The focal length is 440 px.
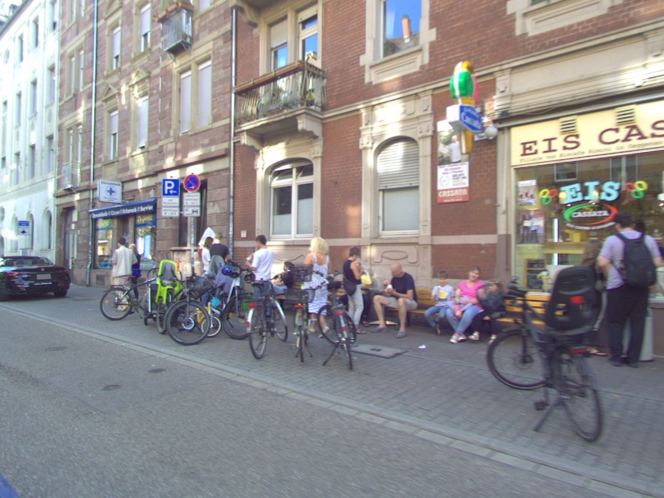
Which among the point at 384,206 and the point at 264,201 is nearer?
the point at 384,206

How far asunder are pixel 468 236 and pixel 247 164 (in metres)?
6.56

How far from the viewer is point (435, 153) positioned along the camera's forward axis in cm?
826

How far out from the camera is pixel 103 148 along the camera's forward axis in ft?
59.9

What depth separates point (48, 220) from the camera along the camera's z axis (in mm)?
23263

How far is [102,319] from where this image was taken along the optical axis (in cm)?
943

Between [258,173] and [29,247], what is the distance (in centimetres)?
1869

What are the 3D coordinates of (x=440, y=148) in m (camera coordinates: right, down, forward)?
(2.01, -1.80, 8.15)

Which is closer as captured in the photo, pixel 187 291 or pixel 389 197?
pixel 187 291

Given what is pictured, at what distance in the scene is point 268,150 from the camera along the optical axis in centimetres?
1136

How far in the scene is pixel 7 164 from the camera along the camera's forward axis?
1096 inches

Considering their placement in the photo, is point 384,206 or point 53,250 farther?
point 53,250

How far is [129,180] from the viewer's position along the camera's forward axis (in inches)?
649

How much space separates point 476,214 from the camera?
7.73 m

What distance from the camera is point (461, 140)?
26.0ft

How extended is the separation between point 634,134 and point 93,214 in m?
18.6

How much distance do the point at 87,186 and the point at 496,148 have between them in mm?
17312

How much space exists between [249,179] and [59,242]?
47.3ft

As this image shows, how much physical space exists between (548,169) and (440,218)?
6.54ft

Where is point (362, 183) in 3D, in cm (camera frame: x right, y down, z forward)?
(66, -135, 938)

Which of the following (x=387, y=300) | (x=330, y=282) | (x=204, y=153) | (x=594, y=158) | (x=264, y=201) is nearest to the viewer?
(x=330, y=282)

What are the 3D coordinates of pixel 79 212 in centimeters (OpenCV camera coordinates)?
(-1111, -157, 1935)

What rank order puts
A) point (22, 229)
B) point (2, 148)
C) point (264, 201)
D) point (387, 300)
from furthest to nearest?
point (2, 148) → point (22, 229) → point (264, 201) → point (387, 300)
